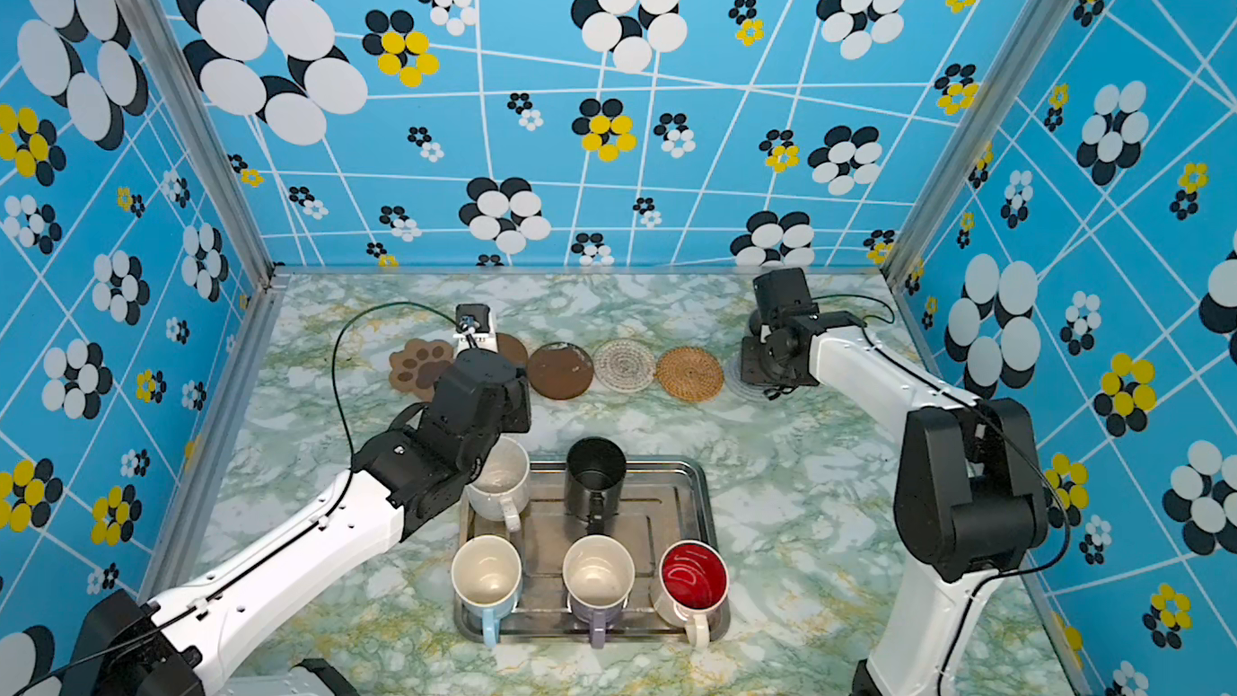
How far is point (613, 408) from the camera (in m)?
1.05
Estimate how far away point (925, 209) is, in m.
1.13
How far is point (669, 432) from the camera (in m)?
1.01
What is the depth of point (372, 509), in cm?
52.3
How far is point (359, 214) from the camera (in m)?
1.18
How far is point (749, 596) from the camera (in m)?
0.86
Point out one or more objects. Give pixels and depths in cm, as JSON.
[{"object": "tan rattan round coaster", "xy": [688, 374], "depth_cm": 108.0}, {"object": "black metal mug", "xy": [596, 467], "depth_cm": 91.8}, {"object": "white mug blue handle", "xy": [486, 572], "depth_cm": 86.1}, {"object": "rusty brown round coaster", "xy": [560, 369], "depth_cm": 108.9}, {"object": "white ceramic mug", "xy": [505, 479], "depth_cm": 95.0}, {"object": "multicolour woven round coaster", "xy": [622, 366], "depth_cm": 108.5}]
